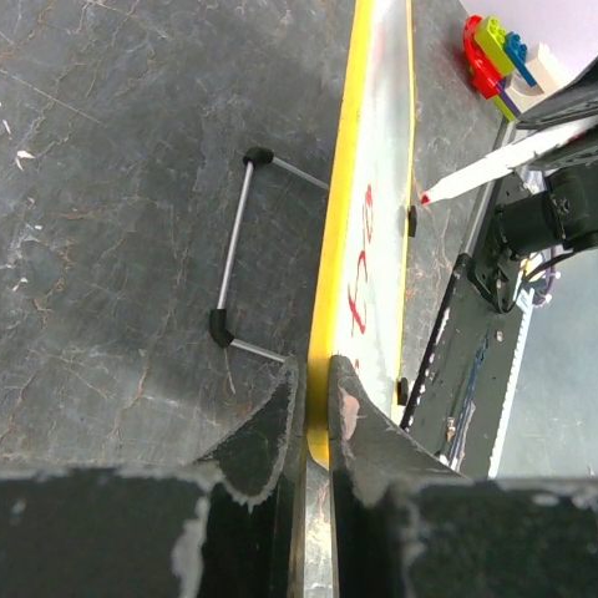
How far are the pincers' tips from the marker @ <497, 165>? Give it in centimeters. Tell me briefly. Straight-line range from the fingertips to the marker @ <497, 165>: 10.9 cm.
